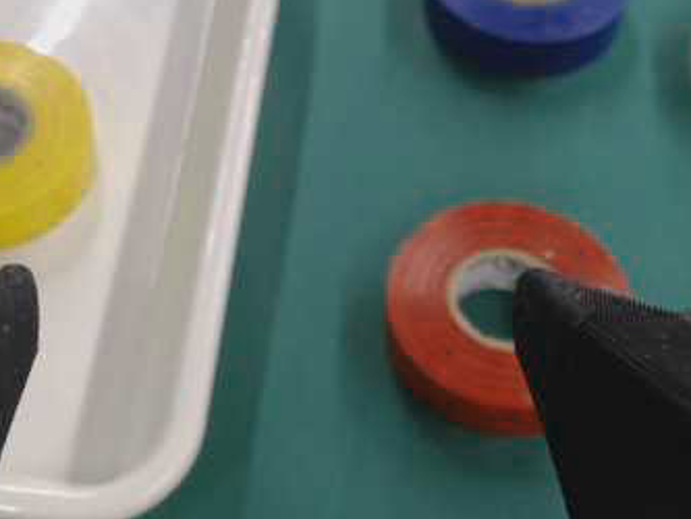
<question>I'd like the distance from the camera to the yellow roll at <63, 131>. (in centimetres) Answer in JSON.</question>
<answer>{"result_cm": 42}</answer>
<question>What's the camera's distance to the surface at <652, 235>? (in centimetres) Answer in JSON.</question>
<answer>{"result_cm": 44}</answer>
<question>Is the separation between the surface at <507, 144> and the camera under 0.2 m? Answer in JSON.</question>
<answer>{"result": false}</answer>
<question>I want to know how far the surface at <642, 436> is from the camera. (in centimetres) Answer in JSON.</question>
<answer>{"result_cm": 13}</answer>
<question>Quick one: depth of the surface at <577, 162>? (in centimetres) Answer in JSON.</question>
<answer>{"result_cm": 46}</answer>
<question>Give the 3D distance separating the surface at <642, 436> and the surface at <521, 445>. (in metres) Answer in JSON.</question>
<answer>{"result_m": 0.27}</answer>
